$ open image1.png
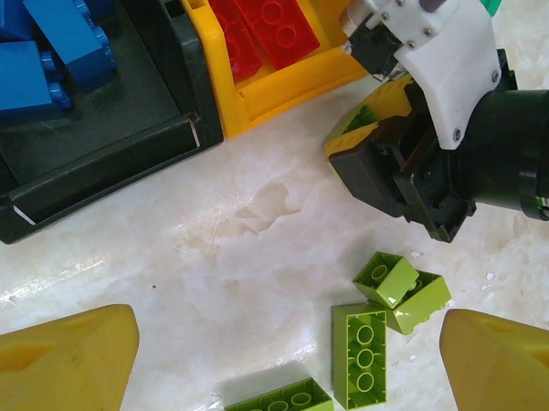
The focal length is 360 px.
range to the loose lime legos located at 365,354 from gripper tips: 17.9 centimeters
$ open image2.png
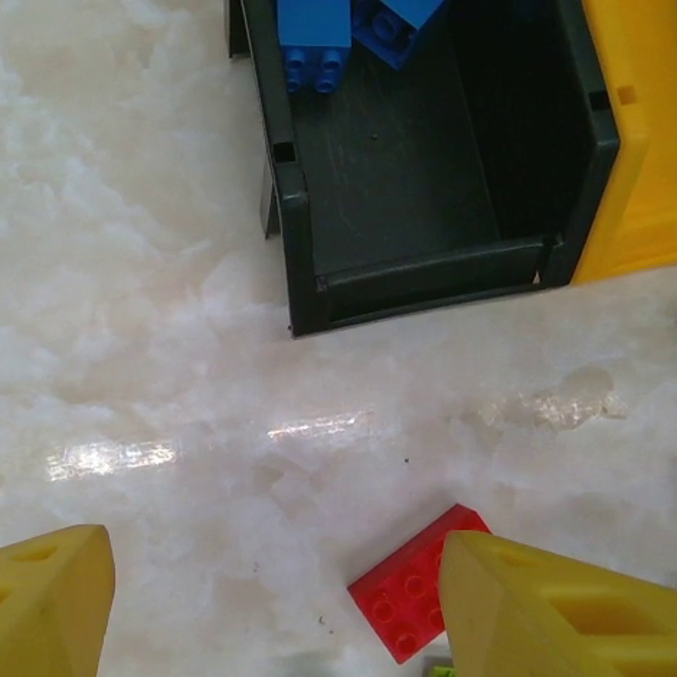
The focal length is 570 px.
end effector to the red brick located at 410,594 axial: 9.4 centimeters
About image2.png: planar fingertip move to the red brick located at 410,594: right: 5.4 centimeters, down: 11.8 centimeters
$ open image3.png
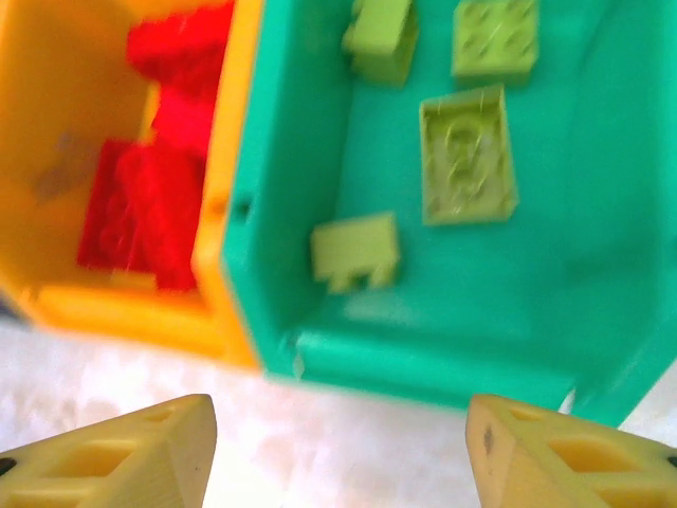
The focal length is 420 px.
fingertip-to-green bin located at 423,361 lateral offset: right: 2.7 centimeters
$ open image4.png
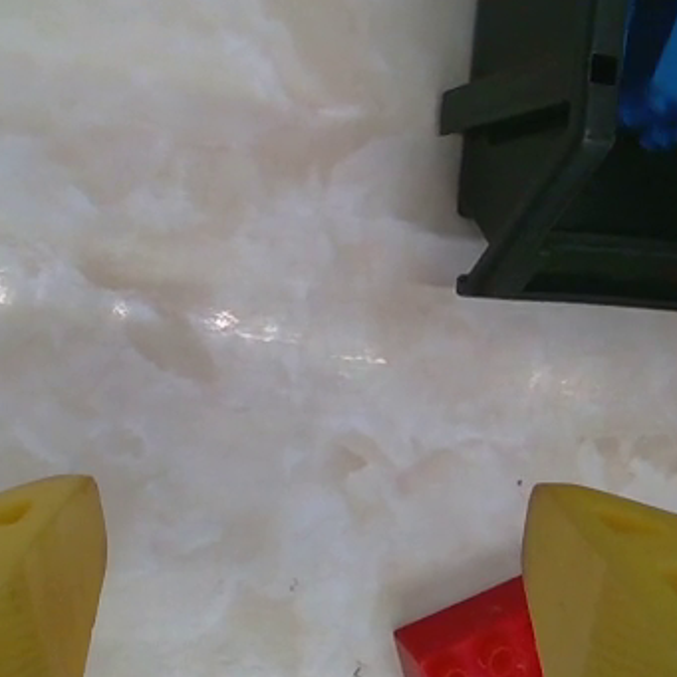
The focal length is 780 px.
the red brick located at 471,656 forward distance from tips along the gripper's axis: 8.6 centimeters
